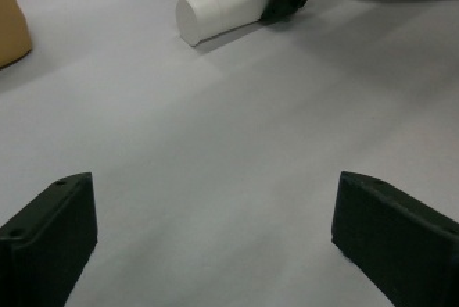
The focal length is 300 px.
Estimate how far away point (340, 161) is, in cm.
14.7
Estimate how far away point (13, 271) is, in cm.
6.1
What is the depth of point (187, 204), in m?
0.135
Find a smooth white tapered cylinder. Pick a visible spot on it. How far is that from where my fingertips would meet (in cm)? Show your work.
Where the fingertips would meet: at (216, 187), depth ≈ 11.4 cm
Smooth white tapered cylinder: at (208, 17), depth ≈ 18.7 cm
Forward = object depth - fingertip depth = 18.7 - 11.4 = 7.3 cm
Right of the fingertips ≈ 0.2 cm
Down from the fingertips ≈ -10.1 cm
Total distance = √(forward² + right² + down²) = √(7.3² + 0.2² + (-10.1)²) = 12.5 cm
